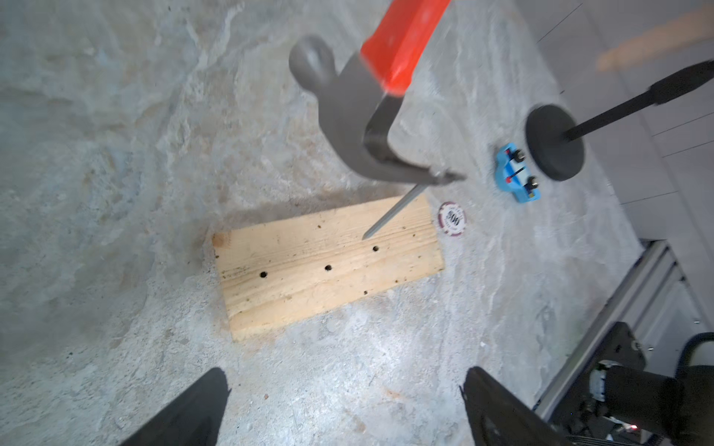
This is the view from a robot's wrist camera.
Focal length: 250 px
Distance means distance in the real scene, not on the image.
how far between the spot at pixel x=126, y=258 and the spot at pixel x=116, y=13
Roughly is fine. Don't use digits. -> twenty centimetres
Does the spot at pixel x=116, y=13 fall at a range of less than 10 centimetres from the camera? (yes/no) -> no
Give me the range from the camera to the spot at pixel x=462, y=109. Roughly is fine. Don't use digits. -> thirty-four centimetres
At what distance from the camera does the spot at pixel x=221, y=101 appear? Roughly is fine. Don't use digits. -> twenty-four centimetres
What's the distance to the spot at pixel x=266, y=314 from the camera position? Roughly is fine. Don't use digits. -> nineteen centimetres
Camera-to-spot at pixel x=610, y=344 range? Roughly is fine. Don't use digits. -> thirty-five centimetres
